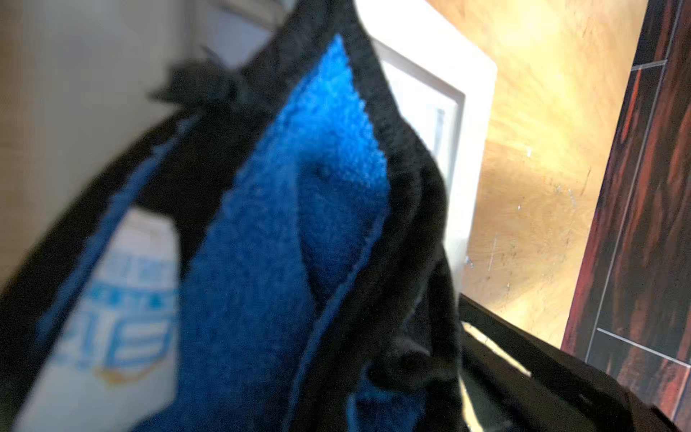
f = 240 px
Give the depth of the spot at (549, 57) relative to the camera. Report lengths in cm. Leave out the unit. 19.6
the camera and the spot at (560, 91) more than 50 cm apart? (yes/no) No
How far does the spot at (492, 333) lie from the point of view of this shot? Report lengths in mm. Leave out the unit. 122
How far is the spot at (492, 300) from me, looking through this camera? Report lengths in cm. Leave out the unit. 21.7
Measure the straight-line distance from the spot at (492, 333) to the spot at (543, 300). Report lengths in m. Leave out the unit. 0.292
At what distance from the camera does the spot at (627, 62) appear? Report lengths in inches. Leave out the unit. 15.4
